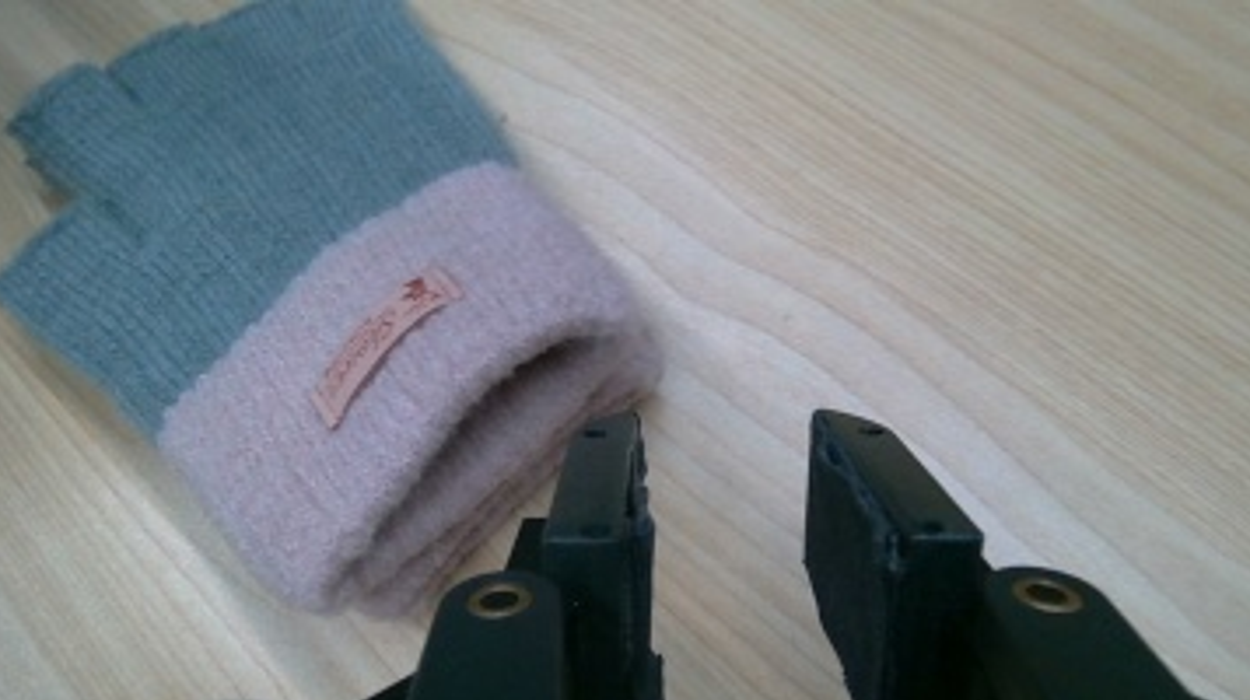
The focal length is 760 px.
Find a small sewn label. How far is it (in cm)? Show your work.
Location: (432, 288)
Edge pixels: (318, 407), (443, 275)
Size in pixels = sqrt((443 - 318)^2 + (407 - 275)^2) = 182 px
Real size ≈ 3.1 cm
Depth = focal length * real size / size in pixels = 760 * 3.1 / 182 = 12.9 cm
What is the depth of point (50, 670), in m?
0.147
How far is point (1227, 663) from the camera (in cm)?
14.7
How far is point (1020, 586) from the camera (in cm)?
7.1
